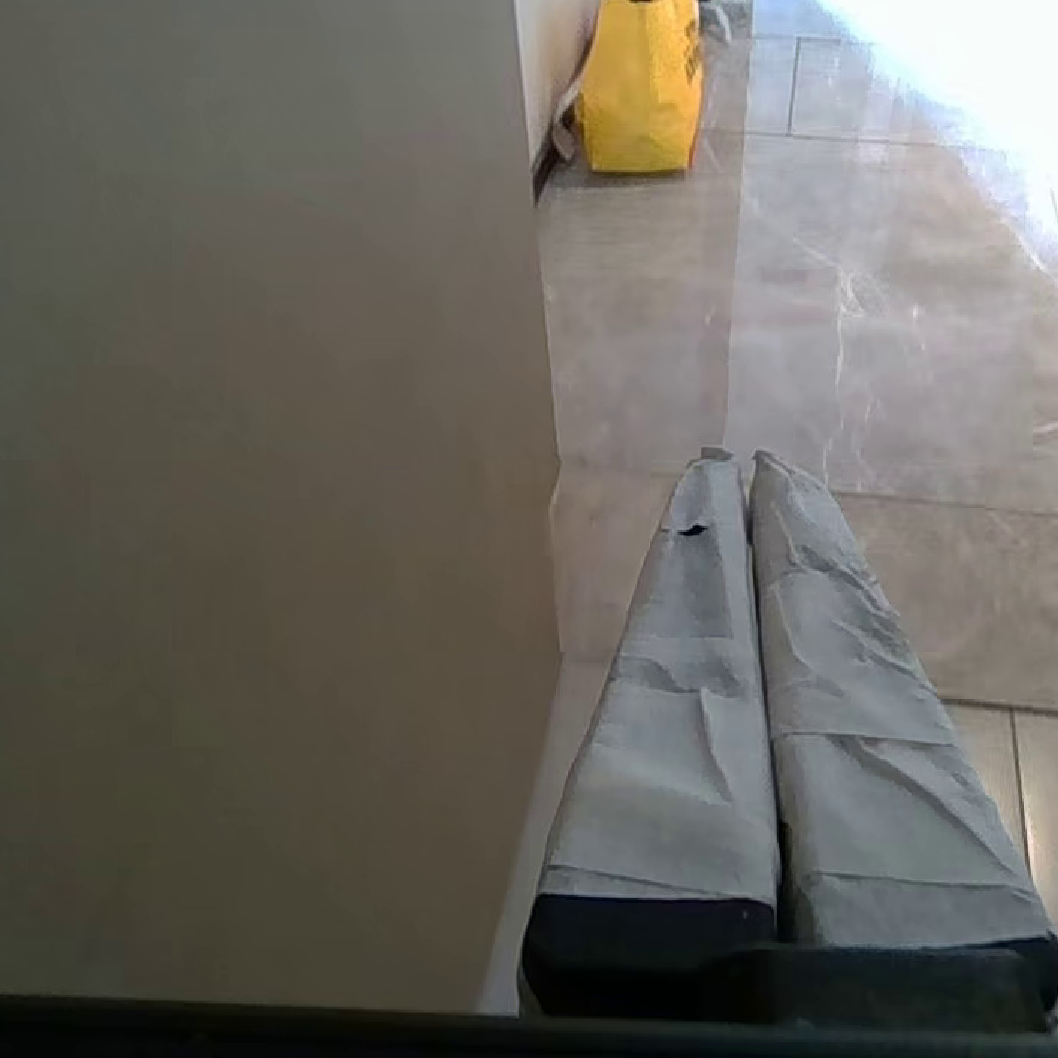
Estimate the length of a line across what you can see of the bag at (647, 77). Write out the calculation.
True size ≈ 18.3 cm
Edges: (583, 77), (701, 77)
Size in the image = 701 − 583 = 118 px
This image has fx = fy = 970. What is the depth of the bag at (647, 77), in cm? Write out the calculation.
Depth = focal length × true size / size in the image = 970 × 18.3 / 118 = 150.4 cm
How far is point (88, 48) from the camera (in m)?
0.219
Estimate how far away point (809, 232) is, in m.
1.415
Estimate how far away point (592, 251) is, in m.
1.384
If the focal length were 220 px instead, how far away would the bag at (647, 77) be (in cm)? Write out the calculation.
Depth = focal length × true size / size in the image = 220 × 18.3 / 118 = 34.1 cm
